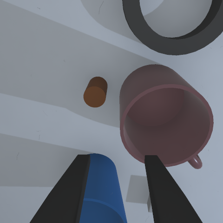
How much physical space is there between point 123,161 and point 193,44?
17.1 cm

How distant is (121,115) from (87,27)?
0.357ft

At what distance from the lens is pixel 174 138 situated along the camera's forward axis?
22.8cm

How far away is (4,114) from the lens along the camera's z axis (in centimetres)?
27.1

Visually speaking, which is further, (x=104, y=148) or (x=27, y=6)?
(x=104, y=148)

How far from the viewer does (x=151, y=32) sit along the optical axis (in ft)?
0.67

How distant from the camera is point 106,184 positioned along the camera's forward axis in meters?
0.23

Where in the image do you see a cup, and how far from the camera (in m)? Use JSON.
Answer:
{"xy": [102, 193], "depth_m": 0.213}

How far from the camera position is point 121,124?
7.14 inches

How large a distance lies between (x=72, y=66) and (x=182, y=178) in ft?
0.70

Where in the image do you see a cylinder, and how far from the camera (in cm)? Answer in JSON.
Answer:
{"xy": [95, 92], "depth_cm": 21.4}

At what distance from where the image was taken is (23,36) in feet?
0.77

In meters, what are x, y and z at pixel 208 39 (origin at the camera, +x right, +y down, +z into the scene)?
(0.094, -0.070, 0.206)

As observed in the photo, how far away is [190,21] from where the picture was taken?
22.2 cm

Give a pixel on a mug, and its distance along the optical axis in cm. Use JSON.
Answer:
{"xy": [163, 117], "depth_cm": 26.2}

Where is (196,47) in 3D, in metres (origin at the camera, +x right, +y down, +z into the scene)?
(0.084, -0.063, 0.209)

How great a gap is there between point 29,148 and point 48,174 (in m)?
0.05

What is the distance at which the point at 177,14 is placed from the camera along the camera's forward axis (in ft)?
0.72
